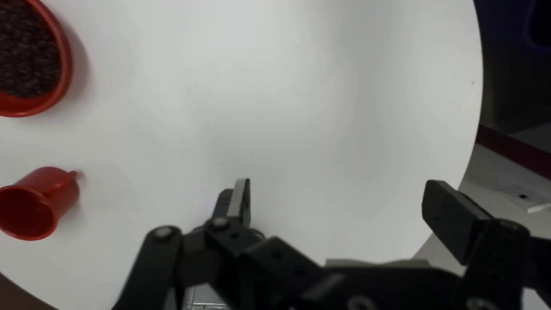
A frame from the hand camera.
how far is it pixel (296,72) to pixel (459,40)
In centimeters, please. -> about 24.4 centimeters
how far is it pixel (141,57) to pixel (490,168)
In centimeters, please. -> about 115.9 centimeters
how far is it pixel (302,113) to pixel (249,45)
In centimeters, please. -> about 12.7 centimeters
